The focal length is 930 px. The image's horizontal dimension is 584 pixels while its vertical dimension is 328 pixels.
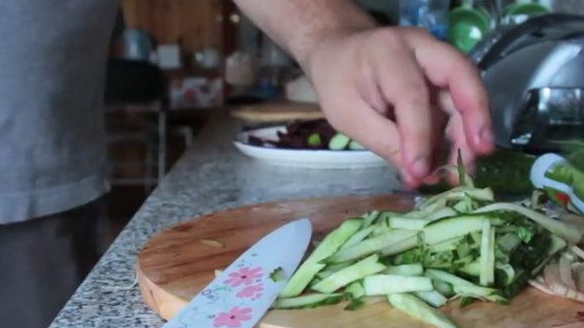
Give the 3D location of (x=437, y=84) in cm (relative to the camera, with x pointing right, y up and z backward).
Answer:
(12, 7, -78)

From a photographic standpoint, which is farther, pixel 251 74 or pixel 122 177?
pixel 122 177

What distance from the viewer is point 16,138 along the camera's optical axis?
0.93 metres

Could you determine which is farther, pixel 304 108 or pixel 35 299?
pixel 304 108

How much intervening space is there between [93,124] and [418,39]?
1.39ft

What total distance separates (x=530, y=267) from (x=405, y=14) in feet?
6.36

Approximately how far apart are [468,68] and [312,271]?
234 mm

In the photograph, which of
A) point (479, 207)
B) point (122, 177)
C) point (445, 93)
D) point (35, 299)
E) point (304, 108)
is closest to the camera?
point (479, 207)

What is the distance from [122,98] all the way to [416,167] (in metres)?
3.68

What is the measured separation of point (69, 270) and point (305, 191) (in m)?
0.28

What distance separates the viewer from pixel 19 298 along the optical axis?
0.98 meters

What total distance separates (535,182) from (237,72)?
275 cm

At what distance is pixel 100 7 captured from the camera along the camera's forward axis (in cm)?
100

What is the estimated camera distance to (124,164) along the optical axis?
209 inches

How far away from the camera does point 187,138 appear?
5013mm

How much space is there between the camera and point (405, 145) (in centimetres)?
76

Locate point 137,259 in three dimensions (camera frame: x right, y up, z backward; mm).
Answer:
(-121, -75, -729)

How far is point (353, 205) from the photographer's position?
3.01 feet

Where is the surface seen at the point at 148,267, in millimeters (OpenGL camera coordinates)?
(-108, -78, -698)

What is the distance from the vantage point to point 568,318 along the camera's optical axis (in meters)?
0.58

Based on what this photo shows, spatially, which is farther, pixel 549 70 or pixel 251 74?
pixel 251 74

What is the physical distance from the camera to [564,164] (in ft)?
2.94

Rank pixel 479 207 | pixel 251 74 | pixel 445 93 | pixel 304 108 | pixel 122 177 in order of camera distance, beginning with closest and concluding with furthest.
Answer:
pixel 479 207 < pixel 445 93 < pixel 304 108 < pixel 251 74 < pixel 122 177
